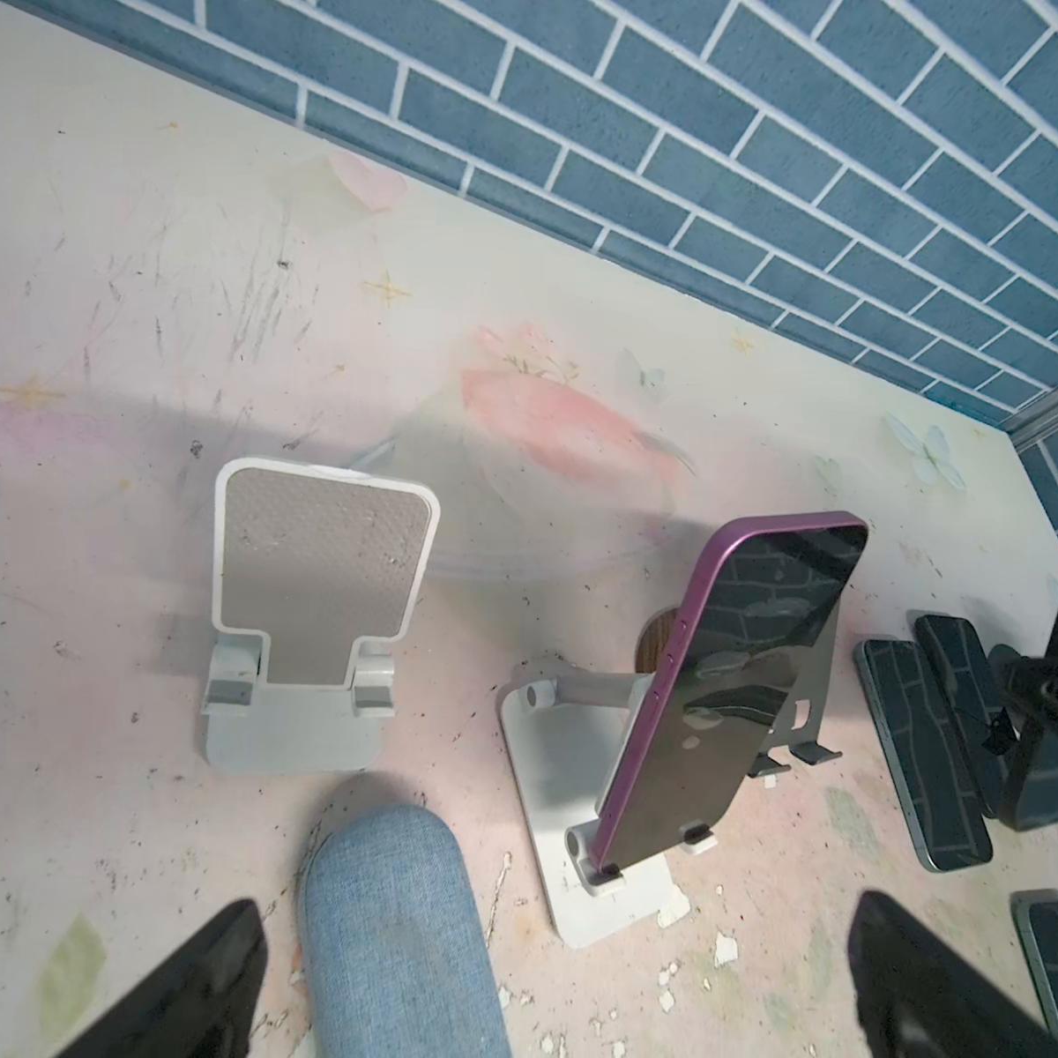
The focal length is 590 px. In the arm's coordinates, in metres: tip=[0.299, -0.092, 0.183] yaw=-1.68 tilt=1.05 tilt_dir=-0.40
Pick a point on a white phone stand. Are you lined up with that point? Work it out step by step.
White phone stand: at (325, 534)
Going straight down, the gripper lands at: (356, 936)
Error right in the image ≈ -0.039 m
Error up in the image ≈ 0.106 m
Image right, in the arm's axes = (cos(yaw), sin(yaw)) = (cos(-1.68), sin(-1.68)) = (-0.109, -0.994)
Image up, in the arm's axes = (-sin(yaw), cos(yaw)) = (0.994, -0.109)
Move = error right × image right + error up × image up = -0.039 × (-0.109, -0.994) + 0.106 × (0.994, -0.109) = (0.110, 0.027) m
Goal = tip + move = (0.299, -0.092) + (0.110, 0.027) = (0.409, -0.065) m
Distance to move = √(0.110² + 0.027²) = 0.113 m
Lined up (within 0.02 m)? 0.113 ≥ 0.02, so no
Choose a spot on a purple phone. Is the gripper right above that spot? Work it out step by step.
Purple phone: at (772, 567)
Going straight down, the gripper lands at: (356, 936)
Error right in the image ≈ 0.082 m
Error up in the image ≈ 0.087 m
Image right, in the arm's axes = (cos(yaw), sin(yaw)) = (cos(-1.68), sin(-1.68)) = (-0.109, -0.994)
Image up, in the arm's axes = (-sin(yaw), cos(yaw)) = (0.994, -0.109)
Move = error right × image right + error up × image up = 0.082 × (-0.109, -0.994) + 0.087 × (0.994, -0.109) = (0.078, -0.091) m
Goal = tip + move = (0.299, -0.092) + (0.078, -0.091) = (0.377, -0.183) m
Distance to move = √(0.078² + (-0.091)²) = 0.120 m
Lined up (within 0.02 m)? 0.120 ≥ 0.02, so no
